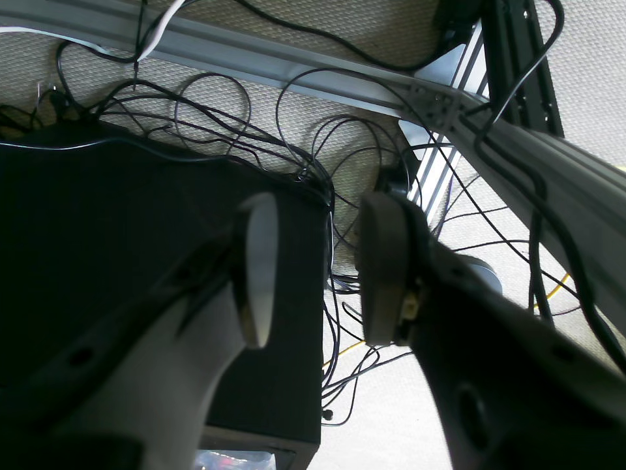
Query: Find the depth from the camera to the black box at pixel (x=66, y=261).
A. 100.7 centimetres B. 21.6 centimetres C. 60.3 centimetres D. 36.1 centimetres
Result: D
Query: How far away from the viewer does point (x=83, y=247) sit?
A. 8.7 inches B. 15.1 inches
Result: B
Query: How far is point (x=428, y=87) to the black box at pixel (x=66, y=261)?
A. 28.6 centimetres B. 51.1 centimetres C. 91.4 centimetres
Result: B
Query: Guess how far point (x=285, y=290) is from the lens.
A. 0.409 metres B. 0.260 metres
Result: A
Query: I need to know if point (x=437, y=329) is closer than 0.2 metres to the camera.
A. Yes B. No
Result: A
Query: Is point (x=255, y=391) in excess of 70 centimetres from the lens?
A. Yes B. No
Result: B
